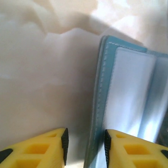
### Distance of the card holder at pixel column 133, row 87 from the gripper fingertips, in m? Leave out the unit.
0.051

